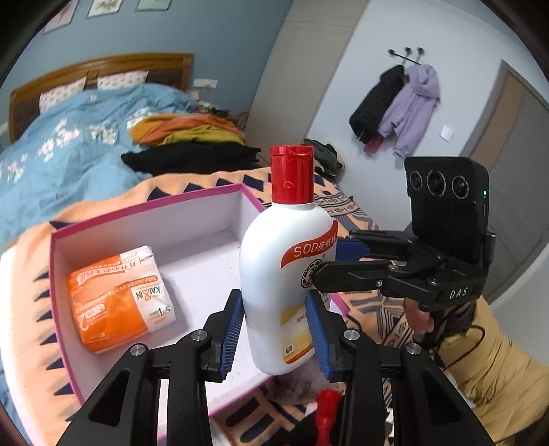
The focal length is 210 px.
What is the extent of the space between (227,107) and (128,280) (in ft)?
7.530

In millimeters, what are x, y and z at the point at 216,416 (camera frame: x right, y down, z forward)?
(-70, 208, 181)

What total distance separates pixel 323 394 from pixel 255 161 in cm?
80.9

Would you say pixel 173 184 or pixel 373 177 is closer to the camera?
pixel 173 184

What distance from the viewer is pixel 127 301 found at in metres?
0.178

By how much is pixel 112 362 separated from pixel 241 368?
0.171 metres

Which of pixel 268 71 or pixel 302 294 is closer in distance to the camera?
pixel 302 294

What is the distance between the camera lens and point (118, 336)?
16.7 cm

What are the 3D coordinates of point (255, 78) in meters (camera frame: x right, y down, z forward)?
(-0.220, -1.758, 1.777)

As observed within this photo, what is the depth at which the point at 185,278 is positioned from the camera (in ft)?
0.950

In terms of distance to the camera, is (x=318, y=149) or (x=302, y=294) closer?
(x=302, y=294)

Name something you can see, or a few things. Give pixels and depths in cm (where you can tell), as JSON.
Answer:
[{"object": "yellow quilted sleeve", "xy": [494, 357]}, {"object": "red flip cap", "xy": [292, 178], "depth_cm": 9.1}, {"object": "pink box", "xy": [144, 211], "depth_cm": 23.0}, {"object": "white lotion bottle", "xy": [288, 274], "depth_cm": 9.9}]

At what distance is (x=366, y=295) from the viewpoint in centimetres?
39.4

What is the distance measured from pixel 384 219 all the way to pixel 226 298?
1468mm

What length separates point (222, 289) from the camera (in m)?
0.302

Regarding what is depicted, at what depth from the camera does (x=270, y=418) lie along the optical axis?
19.8 centimetres

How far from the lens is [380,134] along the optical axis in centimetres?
115.2

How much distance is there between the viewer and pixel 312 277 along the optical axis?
110 millimetres
